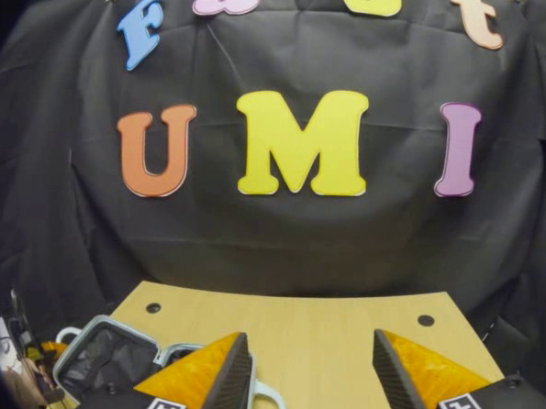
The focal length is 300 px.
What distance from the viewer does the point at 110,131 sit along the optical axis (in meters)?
0.901

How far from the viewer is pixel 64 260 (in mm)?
902

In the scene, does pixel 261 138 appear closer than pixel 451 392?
No

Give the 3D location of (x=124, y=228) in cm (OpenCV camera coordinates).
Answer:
(-53.9, 9.1, 94.3)

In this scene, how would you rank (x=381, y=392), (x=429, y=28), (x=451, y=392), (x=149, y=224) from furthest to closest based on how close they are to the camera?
1. (x=149, y=224)
2. (x=429, y=28)
3. (x=381, y=392)
4. (x=451, y=392)

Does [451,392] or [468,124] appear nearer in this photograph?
[451,392]

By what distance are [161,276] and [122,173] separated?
0.429 metres

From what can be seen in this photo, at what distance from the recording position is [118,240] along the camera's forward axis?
3.155 ft

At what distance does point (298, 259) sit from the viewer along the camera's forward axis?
2.713 ft

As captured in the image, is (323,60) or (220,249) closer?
(323,60)

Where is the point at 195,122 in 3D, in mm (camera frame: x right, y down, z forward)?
(-236, -278, 818)

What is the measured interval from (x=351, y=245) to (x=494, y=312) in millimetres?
710

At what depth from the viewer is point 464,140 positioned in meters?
0.677

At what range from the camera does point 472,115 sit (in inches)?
25.99

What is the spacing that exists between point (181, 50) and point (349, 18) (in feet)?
1.738

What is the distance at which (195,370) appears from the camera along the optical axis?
10.7 cm

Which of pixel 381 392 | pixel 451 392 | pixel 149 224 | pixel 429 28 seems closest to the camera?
pixel 451 392

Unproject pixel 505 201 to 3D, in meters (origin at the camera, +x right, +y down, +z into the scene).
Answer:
(0.743, -0.022, 0.716)

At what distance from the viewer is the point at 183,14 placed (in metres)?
0.743

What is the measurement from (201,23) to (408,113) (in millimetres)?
718

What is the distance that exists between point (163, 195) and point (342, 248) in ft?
1.912

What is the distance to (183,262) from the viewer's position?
909 mm

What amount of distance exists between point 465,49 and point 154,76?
3.304 ft
